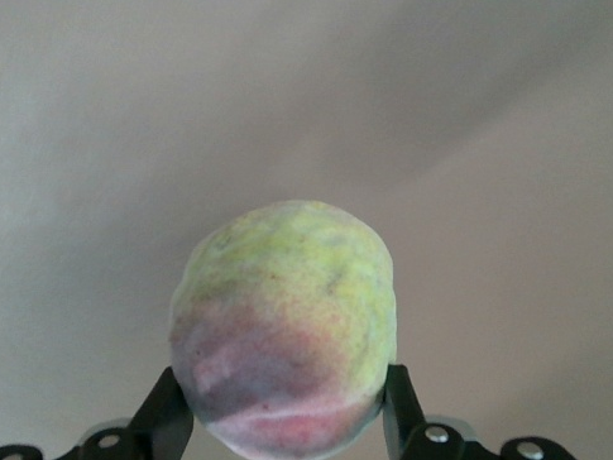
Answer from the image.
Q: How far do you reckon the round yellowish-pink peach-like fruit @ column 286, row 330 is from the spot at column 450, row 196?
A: 0.186 metres
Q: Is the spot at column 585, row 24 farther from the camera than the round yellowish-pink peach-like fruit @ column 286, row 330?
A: yes
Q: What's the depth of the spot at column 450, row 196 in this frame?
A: 0.282 metres
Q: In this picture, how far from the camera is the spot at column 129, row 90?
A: 0.236 metres
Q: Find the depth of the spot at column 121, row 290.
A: 0.283 metres
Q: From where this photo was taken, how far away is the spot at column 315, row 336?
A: 0.125 metres
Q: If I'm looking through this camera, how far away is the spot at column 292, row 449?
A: 0.130 metres
